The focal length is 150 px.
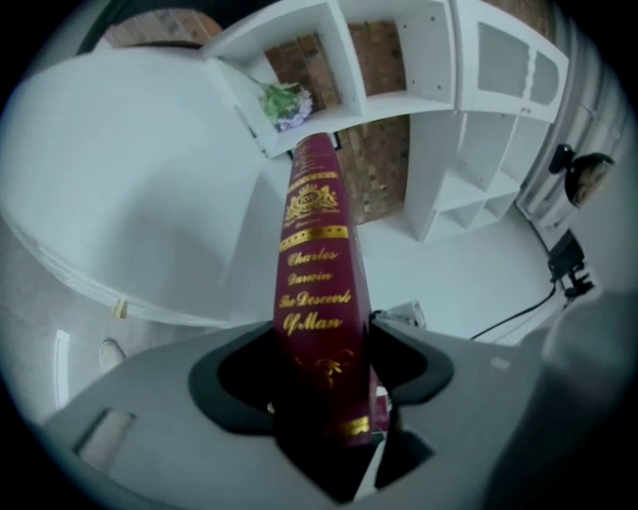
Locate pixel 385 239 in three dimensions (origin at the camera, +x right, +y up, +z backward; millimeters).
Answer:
(395, 64, -879)

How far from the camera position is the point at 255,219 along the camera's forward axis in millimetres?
253

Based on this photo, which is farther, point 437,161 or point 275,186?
point 437,161

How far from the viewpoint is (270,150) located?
0.324 meters

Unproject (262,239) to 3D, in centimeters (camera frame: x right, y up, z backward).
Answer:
(-10.6, 1.9, -26.3)

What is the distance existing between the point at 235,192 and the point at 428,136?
619 millimetres

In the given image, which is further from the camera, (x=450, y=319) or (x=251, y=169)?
(x=450, y=319)

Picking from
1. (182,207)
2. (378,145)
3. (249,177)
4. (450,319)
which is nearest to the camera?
(182,207)

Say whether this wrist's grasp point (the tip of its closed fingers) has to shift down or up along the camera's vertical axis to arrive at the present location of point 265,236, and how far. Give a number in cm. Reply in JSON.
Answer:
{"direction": "up", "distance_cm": 7.9}

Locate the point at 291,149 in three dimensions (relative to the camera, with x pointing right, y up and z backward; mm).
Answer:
(-110, 376, -497)

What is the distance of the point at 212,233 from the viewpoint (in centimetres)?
15.7

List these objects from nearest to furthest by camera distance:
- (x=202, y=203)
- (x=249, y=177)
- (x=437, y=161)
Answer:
1. (x=202, y=203)
2. (x=249, y=177)
3. (x=437, y=161)

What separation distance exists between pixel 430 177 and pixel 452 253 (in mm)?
691

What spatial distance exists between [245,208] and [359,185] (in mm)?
716

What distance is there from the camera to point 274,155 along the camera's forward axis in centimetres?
33.1

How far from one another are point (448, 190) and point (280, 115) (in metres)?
0.642

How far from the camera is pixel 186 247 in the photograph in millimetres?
120

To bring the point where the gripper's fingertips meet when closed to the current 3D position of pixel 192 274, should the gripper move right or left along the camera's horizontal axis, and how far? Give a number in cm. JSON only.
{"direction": "left", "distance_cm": 13.6}

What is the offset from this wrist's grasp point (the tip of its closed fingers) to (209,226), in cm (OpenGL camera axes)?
(-14.0, 8.1, -4.4)

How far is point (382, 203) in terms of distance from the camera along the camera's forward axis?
36.19 inches

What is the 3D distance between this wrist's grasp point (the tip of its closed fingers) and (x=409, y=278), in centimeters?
84.4

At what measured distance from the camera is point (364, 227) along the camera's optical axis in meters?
0.970

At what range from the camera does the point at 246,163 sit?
0.246 meters

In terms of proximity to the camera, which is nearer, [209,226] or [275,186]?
[209,226]

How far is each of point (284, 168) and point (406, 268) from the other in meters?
0.803

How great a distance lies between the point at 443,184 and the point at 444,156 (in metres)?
0.111

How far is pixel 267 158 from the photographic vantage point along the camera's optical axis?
331mm
